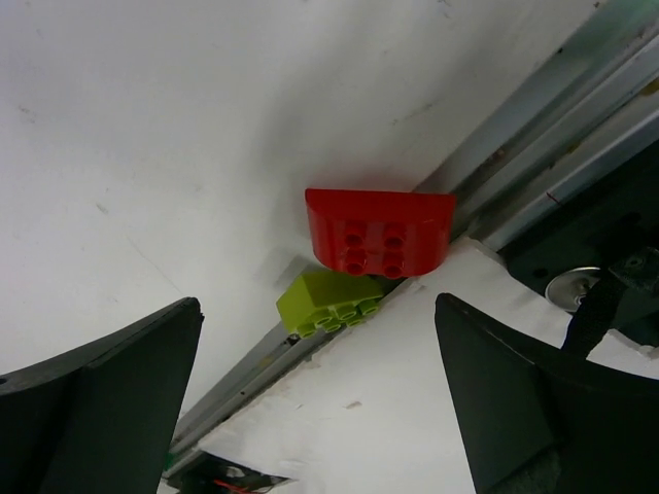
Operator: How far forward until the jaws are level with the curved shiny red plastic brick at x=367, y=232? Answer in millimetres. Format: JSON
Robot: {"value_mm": 29}
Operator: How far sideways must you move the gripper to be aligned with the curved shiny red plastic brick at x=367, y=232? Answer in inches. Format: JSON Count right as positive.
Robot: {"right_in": 0.8}
